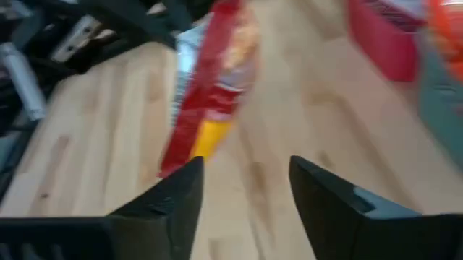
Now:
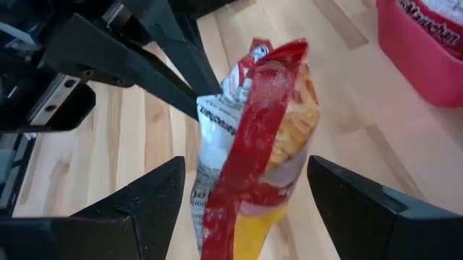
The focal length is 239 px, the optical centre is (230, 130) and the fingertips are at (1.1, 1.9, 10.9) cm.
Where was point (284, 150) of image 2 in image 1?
[235, 58]
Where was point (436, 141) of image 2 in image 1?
[391, 107]
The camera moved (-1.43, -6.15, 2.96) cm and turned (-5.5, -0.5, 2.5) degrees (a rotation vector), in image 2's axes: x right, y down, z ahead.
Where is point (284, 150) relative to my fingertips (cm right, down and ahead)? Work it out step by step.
Match in image 1: (235, 58)
Lens distortion: small
With the camera's turn undone = (235, 58) rotated by (5.5, 0.5, -2.5) degrees = (234, 32)
Disparity in y = 32 - 150 = -118 px
Pixels from centre = 32 - 130 = -98 px
Depth = (focal length * move down - pixels from centre * move ahead) / disparity = (239 * (-6.15) - (-98) * 2.96) / (-118) = (-1469.85 - (-290.08)) / (-118) = -1179.77 / (-118) = 10.0 cm
Right of the camera = (x - centre x) * depth / focal length = (284 - 230) * 10.0 / 239 = 2.3 cm
Down from the camera = (y - centre y) * depth / focal length = (150 - 130) * 10.0 / 239 = 0.8 cm
From the fingertips = (right, down, depth) - fingertips = (2.3, 0.8, 10.0) - (1.1, 1.9, 10.9) = (1.2, -1.1, -0.9) cm
Between the fingers? maybe
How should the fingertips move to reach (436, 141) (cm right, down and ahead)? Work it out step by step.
Match in image 1: (391, 107)
Lens distortion: small
With the camera's turn undone = (391, 107) rotated by (5.5, 0.5, -2.5) degrees = (395, 76)
Disparity in y = 76 - 141 = -65 px
Pixels from centre = 76 - 130 = -54 px
Depth = (focal length * move down - pixels from centre * move ahead) / disparity = (239 * (-6.15) - (-54) * 2.96) / (-65) = (-1469.85 - (-159.84)) / (-65) = -1310.01 / (-65) = 20.2 cm
Right of the camera ~ 17.7 cm
Down from the camera ~ 1.0 cm
From the fingertips = (right, down, depth) - fingertips = (17.7, 1.0, 20.2) - (1.1, 1.9, 10.9) = (16.6, -0.9, 9.3) cm
Between the fingers? no
